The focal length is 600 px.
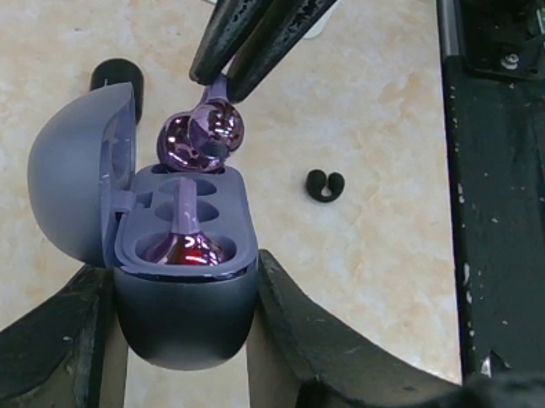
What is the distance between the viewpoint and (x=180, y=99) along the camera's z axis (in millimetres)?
451

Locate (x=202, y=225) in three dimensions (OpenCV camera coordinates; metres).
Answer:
(-0.014, 0.004, 0.114)

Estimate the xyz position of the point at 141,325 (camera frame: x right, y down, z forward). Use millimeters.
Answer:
(-23, 22, 104)

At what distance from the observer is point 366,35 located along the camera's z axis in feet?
1.735

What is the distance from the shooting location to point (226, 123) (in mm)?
131

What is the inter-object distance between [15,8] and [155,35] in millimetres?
122

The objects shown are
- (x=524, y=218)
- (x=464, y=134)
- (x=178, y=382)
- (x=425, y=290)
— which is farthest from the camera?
(x=464, y=134)

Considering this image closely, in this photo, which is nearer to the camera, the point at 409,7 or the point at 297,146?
the point at 297,146

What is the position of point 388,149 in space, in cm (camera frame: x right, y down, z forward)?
(8.4, -4.1, 46.1)

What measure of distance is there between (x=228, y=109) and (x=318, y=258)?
274mm

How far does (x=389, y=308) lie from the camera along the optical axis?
1.271 feet

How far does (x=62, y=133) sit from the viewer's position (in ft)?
0.332

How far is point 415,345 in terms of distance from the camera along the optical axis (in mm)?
377

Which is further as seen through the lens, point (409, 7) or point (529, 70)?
point (409, 7)

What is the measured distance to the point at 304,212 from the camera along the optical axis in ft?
1.362

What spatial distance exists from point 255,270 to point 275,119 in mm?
355

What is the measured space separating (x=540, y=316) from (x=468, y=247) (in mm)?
59

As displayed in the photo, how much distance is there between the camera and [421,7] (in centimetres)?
56.3

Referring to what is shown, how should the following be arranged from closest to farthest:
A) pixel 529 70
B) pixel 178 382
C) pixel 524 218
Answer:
pixel 178 382 → pixel 524 218 → pixel 529 70

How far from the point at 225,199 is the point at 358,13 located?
1.510ft

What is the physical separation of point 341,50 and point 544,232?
0.209 m

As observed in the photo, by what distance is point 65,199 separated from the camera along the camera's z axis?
9.7 cm

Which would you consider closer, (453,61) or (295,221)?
(295,221)
